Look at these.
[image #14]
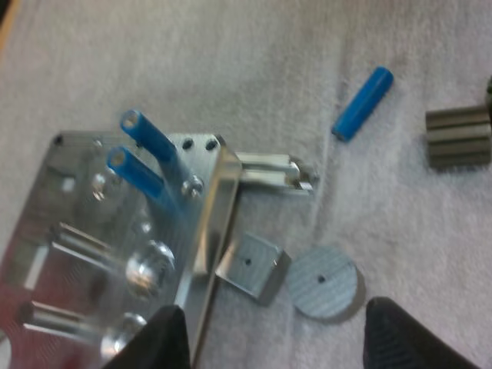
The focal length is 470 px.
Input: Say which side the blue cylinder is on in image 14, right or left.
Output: right
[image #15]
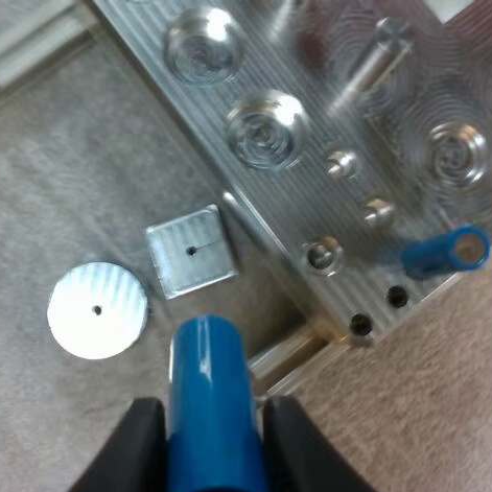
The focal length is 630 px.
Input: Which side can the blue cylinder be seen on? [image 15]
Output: right
